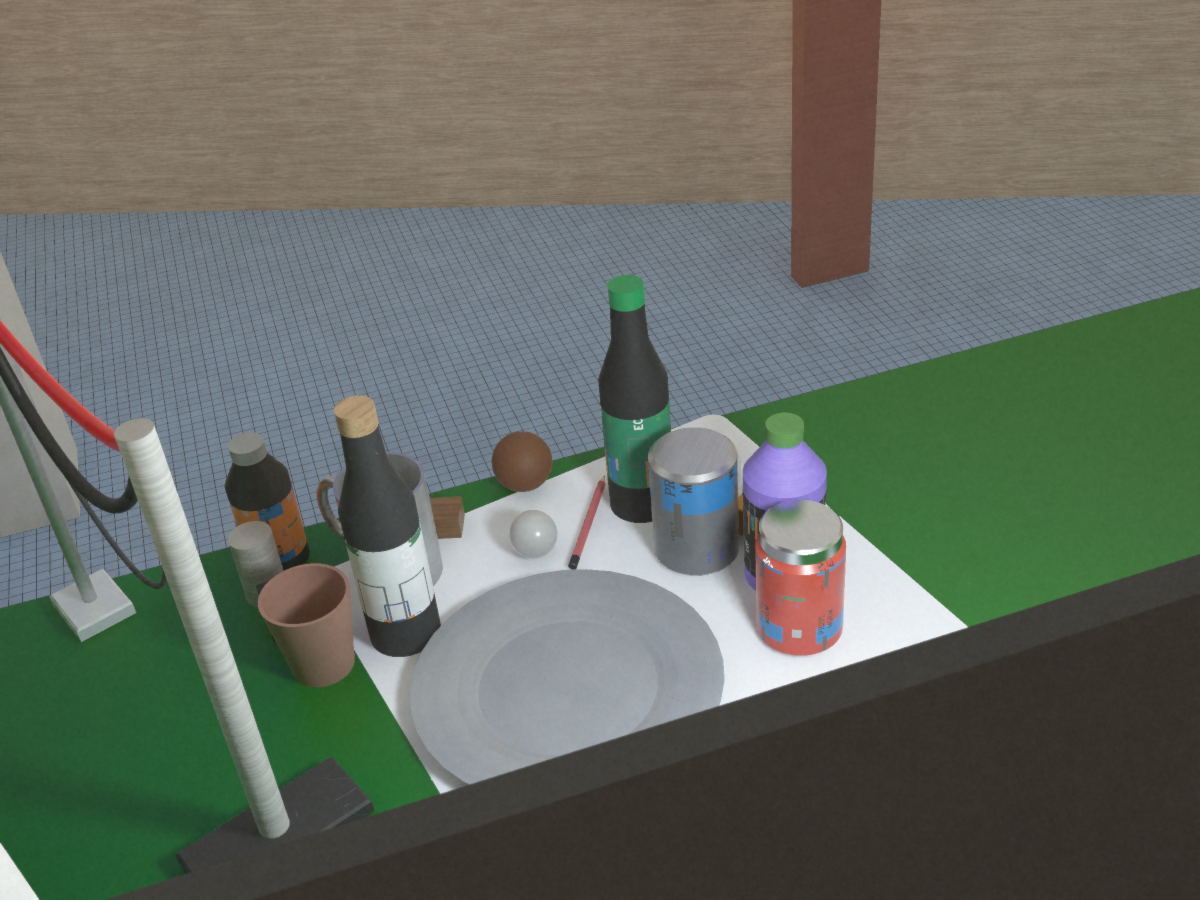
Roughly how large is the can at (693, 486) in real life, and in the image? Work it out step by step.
Real span ~ 12.6 cm
Edges: (692, 427), (695, 575)
Apparent span = sqrt((695 - 692)**2 + (575 - 427)**2) = 148 px
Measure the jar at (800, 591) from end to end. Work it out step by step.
Real span ~ 12.4 cm
Edges: (800, 500), (800, 655)
Apparent span = 655 - 500 = 155 px
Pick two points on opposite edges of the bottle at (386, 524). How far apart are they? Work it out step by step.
Real span ~ 5.8 cm
Edges: (344, 535), (418, 516)
Apparent span = sqrt((418 - 344)**2 + (535 - 516)**2) = 76 px
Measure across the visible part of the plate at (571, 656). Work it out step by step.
Real span ~ 24.2 cm
Edges: (411, 707), (700, 616)
Apparent span = sqrt((700 - 411)**2 + (707 - 616)**2) = 303 px
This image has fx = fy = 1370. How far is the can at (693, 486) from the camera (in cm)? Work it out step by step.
Distance = focal length * real span / apparent span = 1370 * 12.6 / 148 = 116.6 cm
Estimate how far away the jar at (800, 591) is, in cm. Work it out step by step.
Distance = focal length * real span / apparent span = 1370 * 12.4 / 155 = 109.6 cm
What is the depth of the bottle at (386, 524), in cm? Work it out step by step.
Distance = focal length * real span / apparent span = 1370 * 5.8 / 76 = 104.6 cm
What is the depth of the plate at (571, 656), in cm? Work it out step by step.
Distance = focal length * real span / apparent span = 1370 * 24.2 / 303 = 109.4 cm
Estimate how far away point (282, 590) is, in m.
1.101
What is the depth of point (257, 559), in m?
1.153
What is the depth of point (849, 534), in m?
1.199
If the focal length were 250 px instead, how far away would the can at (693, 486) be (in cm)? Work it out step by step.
Distance = focal length * real span / apparent span = 250 * 12.6 / 148 = 21.3 cm
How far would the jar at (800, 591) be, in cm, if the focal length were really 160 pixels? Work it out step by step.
Distance = focal length * real span / apparent span = 160 * 12.4 / 155 = 12.8 cm
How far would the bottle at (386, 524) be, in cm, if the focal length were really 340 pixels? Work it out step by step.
Distance = focal length * real span / apparent span = 340 * 5.8 / 76 = 25.9 cm
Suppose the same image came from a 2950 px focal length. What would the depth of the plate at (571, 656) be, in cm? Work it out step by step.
Distance = focal length * real span / apparent span = 2950 * 24.2 / 303 = 235.6 cm
